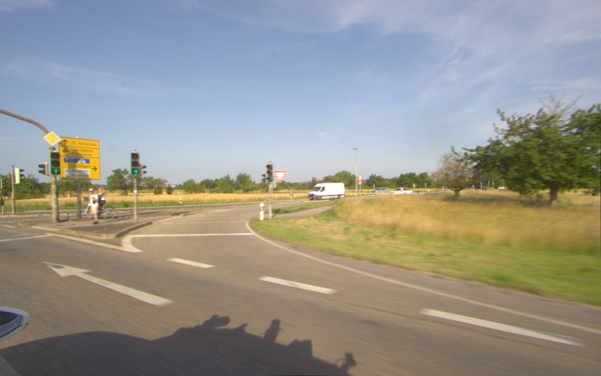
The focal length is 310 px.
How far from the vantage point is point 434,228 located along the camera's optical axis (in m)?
12.4

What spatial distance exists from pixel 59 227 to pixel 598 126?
31.3 metres

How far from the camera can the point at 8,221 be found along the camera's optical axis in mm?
18407

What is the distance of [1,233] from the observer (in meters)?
12.7

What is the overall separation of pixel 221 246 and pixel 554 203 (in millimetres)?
23818

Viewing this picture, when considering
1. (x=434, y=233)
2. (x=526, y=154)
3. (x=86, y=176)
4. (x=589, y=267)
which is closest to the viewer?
(x=589, y=267)

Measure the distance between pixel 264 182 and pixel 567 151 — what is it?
1908 centimetres

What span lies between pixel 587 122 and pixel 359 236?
55.2 feet

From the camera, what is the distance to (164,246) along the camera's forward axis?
9.46 metres

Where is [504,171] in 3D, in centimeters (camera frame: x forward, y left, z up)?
(2397, -1588, 168)

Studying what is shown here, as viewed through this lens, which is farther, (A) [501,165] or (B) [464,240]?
(A) [501,165]

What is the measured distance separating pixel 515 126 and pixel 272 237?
773 inches

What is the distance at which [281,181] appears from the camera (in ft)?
65.5

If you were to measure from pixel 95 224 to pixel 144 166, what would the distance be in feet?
11.7

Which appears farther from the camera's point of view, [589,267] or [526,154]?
[526,154]

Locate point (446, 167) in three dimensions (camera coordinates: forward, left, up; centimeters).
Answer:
(3133, -1489, 259)

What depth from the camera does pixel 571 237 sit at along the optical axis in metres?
8.82

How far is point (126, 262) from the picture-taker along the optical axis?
24.0 feet

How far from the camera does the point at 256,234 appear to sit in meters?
12.6

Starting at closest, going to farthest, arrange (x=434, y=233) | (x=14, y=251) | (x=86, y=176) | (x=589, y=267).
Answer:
(x=589, y=267), (x=14, y=251), (x=434, y=233), (x=86, y=176)

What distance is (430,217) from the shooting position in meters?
16.0

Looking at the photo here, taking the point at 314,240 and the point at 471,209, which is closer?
the point at 314,240

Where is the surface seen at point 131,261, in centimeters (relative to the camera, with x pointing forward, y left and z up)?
(735, 405, -155)
